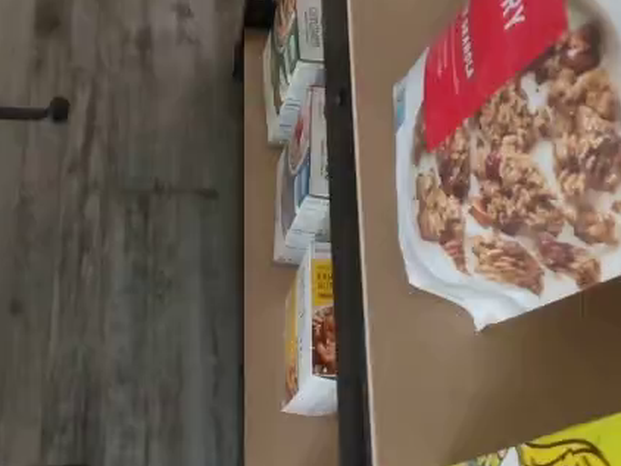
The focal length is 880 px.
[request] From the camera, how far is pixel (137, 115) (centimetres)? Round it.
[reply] 118 centimetres.
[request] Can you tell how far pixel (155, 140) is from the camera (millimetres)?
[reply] 1167 millimetres.
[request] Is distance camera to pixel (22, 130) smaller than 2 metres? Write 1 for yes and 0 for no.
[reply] 1
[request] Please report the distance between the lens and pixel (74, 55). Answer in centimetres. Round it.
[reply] 120 centimetres.
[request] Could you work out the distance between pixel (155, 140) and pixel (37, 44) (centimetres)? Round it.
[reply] 21 centimetres.
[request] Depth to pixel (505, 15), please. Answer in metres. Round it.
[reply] 0.30 metres.
